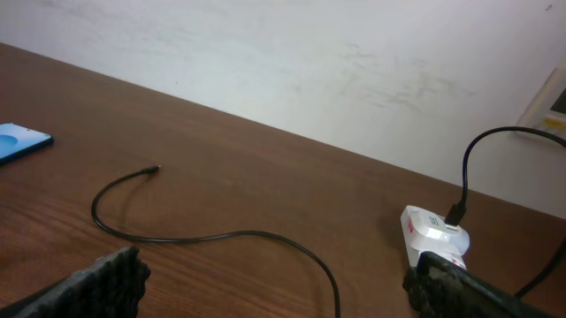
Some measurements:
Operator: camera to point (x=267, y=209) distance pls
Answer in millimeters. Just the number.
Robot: 391
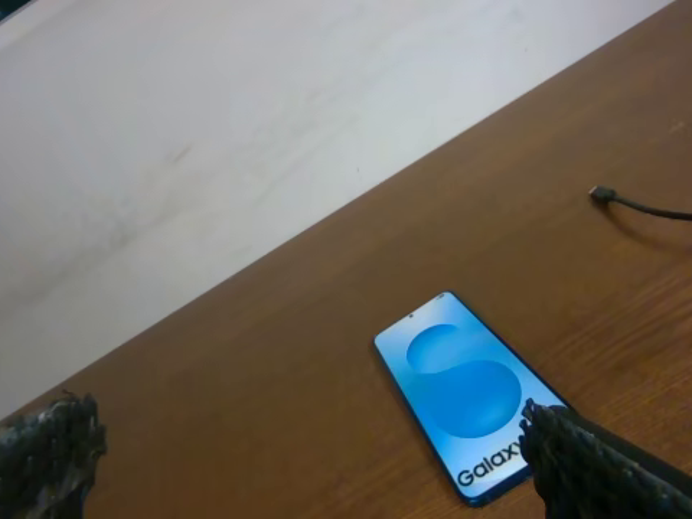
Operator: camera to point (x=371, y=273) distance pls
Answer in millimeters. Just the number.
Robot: 475
